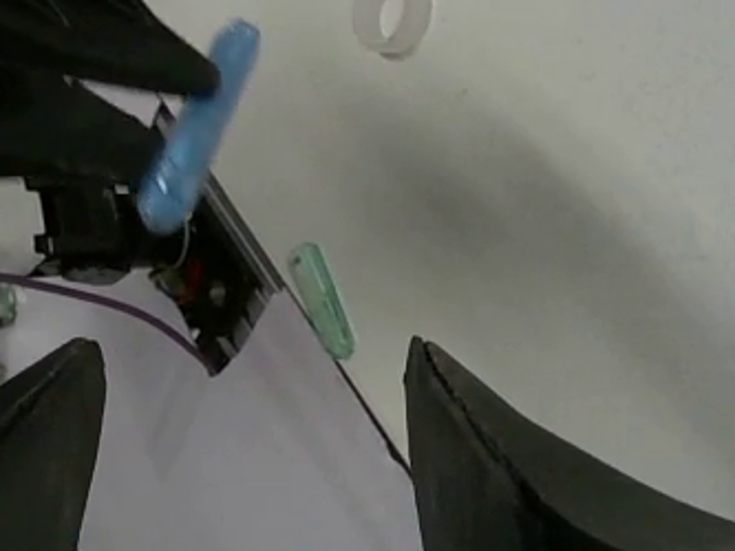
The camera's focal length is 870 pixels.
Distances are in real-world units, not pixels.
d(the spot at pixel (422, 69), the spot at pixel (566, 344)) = 19 centimetres.
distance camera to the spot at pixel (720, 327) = 40 centimetres.
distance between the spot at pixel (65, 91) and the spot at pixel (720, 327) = 30 centimetres.
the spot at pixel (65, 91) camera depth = 24 centimetres.
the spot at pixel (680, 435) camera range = 42 centimetres.
